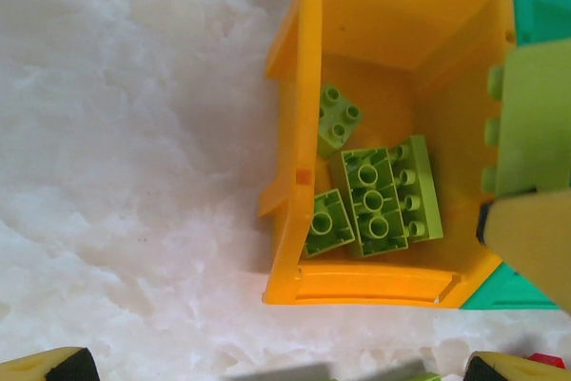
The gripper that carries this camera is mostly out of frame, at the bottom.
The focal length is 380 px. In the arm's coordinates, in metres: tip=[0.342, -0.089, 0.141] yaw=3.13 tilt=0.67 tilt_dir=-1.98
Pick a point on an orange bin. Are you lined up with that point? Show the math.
Orange bin: pixel (377, 286)
Going straight down, the gripper lands at: (212, 325)
Offset right in the image ≈ 0.083 m
Offset up in the image ≈ 0.022 m
Image right, in the arm's axes = (cos(yaw), sin(yaw)) = (cos(3.13), sin(3.13)) = (-1.000, 0.012)
Image up, in the arm's axes = (-sin(yaw), cos(yaw)) = (-0.012, -1.000)
Move = offset right × image right + offset up × image up = 0.083 × (-1.000, 0.012) + 0.022 × (-0.012, -1.000) = (-0.083, -0.021) m
New position = tip + move = (0.342, -0.089) + (-0.083, -0.021) = (0.259, -0.110) m
Distance to move = √((-0.083)² + (-0.021)²) = 0.086 m
Lined up (within 0.02 m)? 0.086 ≥ 0.02, so no
